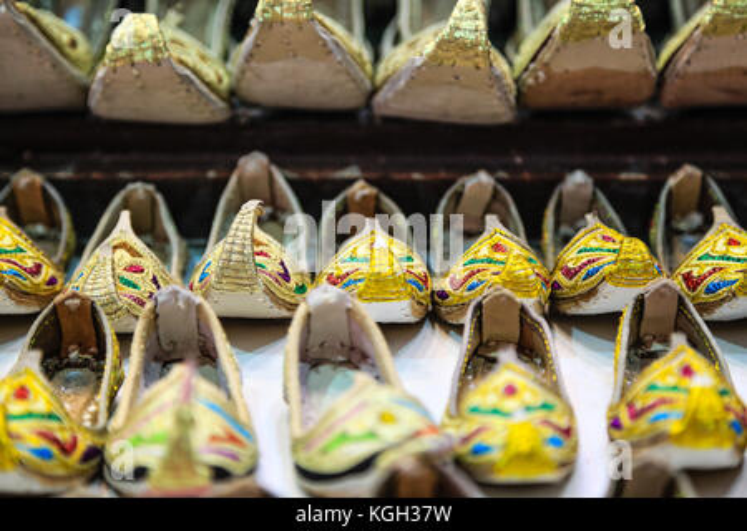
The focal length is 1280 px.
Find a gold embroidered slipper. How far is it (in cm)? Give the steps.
Location: (181, 409)
Edges: (175, 286), (185, 496)
Size in the image = sqrt((185 - 175)**2 + (496 - 286)**2) = 210 px
Real size ~ 11.5 cm
Distance = focal length * real size / size in the image = 1280 * 11.5 / 210 = 70.1 cm
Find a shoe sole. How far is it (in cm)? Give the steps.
Location: (155, 95)
Edges: (92, 87), (228, 103)
Size in the image = sqrt((228 - 92)**2 + (103 - 87)**2) = 137 px
Real size ~ 9.9 cm
Distance = focal length * real size / size in the image = 1280 * 9.9 / 137 = 92.5 cm
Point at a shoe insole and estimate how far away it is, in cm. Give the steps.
Location: (495, 360)
Edges: (463, 374), (540, 357)
Size in the image = sqrt((540 - 463)**2 + (374 - 357)**2) = 79 px
Real size ~ 5.0 cm
Distance = focal length * real size / size in the image = 1280 * 5.0 / 79 = 81.0 cm
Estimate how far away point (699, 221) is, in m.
0.957
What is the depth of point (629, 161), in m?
0.968
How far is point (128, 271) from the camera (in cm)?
84.3
